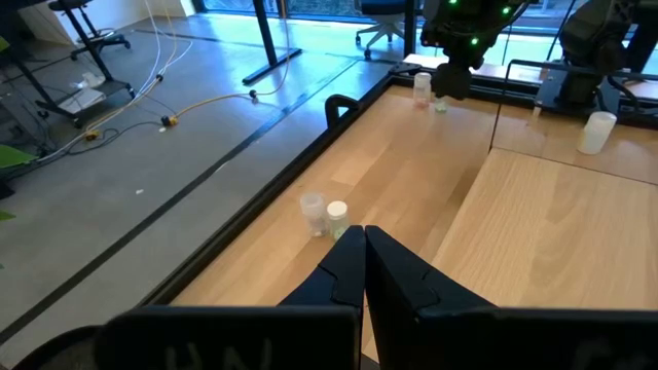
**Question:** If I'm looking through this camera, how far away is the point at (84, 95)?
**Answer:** ~2.93m

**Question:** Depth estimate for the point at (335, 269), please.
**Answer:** ~0.07m

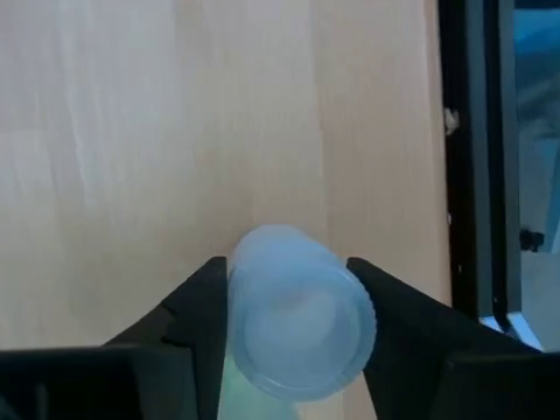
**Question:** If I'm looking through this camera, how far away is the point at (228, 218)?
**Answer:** ~0.13m

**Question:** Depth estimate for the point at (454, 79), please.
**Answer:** ~0.15m

